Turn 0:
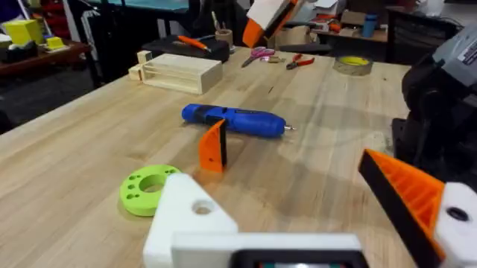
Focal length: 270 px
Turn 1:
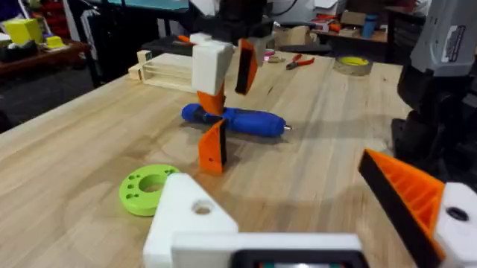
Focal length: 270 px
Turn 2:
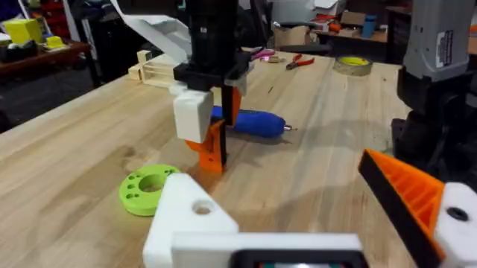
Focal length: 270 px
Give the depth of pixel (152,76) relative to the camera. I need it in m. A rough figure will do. 0.7 meters
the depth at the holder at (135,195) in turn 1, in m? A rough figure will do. 0.4 meters
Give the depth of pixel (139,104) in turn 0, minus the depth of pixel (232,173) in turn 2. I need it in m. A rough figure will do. 0.2 meters
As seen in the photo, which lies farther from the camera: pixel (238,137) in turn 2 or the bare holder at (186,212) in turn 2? pixel (238,137) in turn 2
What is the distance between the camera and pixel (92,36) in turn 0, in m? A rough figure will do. 2.5 meters
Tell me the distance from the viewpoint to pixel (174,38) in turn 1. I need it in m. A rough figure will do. 0.9 meters
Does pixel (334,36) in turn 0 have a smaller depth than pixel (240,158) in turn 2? no
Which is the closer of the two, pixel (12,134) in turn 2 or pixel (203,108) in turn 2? pixel (203,108) in turn 2
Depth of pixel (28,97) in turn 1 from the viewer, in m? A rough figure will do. 2.6 meters
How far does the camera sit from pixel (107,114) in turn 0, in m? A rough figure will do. 0.6 meters
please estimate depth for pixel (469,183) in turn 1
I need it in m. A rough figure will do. 0.4 meters
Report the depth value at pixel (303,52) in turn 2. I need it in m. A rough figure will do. 1.2 meters
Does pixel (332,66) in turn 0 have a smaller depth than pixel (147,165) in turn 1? no
